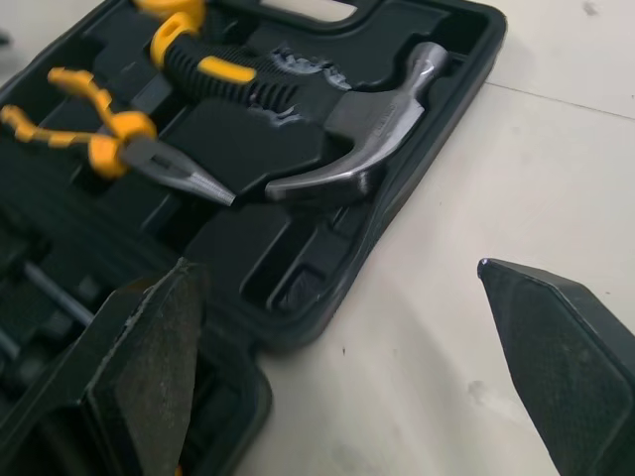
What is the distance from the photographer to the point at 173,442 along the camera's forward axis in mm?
72

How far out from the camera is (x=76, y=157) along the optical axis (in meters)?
0.194

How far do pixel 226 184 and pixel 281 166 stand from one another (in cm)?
2.5

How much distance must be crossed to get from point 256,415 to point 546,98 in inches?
7.40

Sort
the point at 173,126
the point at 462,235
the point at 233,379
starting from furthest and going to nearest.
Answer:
the point at 173,126 > the point at 462,235 > the point at 233,379

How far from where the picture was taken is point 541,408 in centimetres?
7.3

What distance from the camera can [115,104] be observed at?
20.5 cm

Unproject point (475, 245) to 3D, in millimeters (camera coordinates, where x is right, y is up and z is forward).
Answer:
(65, -2, 158)

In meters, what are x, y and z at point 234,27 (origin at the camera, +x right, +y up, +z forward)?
(-0.050, 0.128, 0.231)

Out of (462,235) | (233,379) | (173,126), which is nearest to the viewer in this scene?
(233,379)

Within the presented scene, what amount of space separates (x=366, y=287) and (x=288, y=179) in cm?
5.5

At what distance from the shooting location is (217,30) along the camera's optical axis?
23.0cm

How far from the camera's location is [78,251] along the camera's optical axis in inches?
6.60

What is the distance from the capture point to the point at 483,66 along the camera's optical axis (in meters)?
0.169

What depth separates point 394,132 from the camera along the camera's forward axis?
0.164 meters

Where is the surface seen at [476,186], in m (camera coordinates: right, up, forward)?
(0.071, 0.023, 0.171)

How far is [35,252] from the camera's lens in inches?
6.85

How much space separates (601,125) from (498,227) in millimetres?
71

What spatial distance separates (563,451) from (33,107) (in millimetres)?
282

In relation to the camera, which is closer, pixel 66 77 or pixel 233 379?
pixel 233 379

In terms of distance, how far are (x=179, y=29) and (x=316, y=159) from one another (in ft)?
0.415

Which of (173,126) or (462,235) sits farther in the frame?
(173,126)

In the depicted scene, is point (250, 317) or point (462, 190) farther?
point (462, 190)
